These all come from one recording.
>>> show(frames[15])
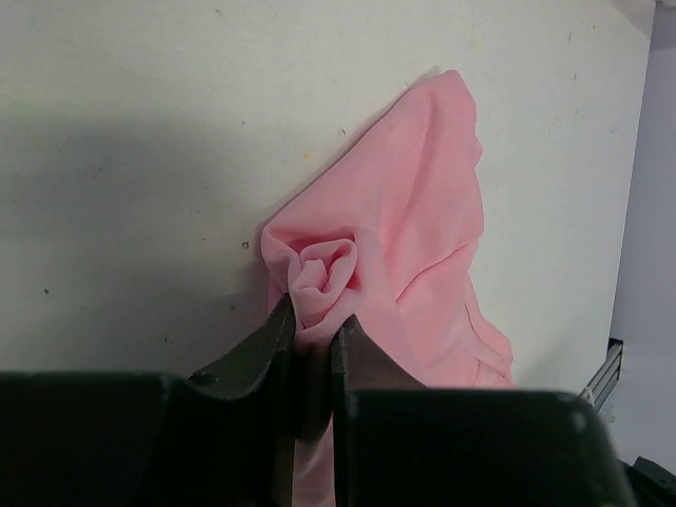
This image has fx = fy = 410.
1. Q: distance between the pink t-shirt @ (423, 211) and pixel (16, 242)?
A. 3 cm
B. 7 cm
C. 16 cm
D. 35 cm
C.
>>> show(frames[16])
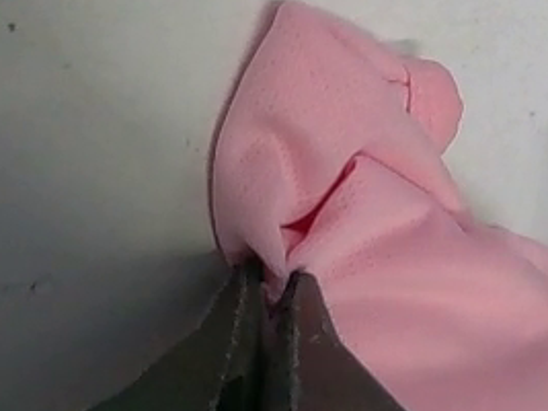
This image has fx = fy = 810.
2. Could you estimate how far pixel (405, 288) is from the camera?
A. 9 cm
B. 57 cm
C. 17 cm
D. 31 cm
C.
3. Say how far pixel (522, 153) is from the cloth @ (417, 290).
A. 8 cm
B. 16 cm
A.
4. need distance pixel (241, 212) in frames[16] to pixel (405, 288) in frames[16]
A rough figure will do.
4 cm
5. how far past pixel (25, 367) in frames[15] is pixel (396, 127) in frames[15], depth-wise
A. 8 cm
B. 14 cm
A.
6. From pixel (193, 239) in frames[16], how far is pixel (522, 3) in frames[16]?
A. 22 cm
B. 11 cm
B.
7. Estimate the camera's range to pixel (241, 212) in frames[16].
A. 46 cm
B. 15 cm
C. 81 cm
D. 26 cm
B.
